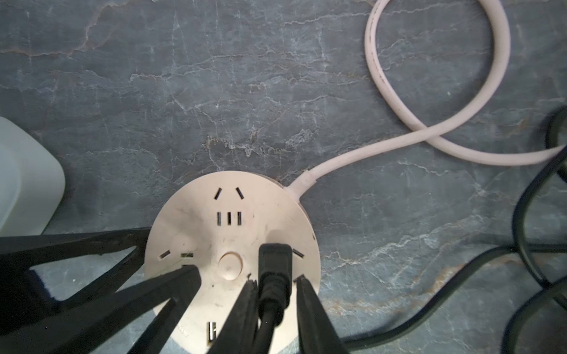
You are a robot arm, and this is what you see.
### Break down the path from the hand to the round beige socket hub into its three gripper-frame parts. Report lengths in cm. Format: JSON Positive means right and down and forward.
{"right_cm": -2.8, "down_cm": -1.7, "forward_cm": 3.6}

